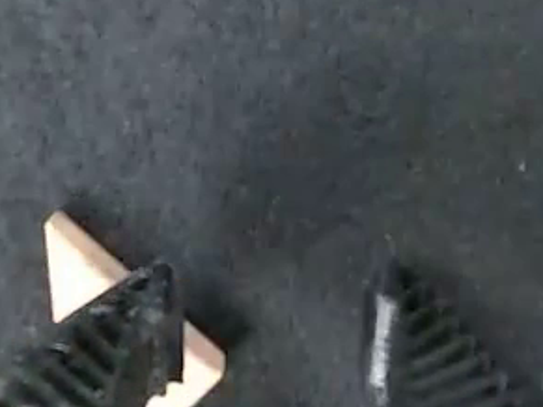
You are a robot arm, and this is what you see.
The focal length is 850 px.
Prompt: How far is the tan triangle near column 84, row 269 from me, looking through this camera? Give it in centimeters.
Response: 12.5 cm

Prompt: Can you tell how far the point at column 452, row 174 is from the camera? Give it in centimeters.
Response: 12.3 cm

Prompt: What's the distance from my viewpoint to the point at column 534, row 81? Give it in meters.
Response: 0.119 m

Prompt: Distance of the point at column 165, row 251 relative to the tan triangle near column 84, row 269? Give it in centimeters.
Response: 1.2 cm

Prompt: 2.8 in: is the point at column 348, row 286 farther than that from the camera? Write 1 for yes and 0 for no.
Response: 1

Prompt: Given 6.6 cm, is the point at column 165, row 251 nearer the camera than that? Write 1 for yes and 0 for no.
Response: 0

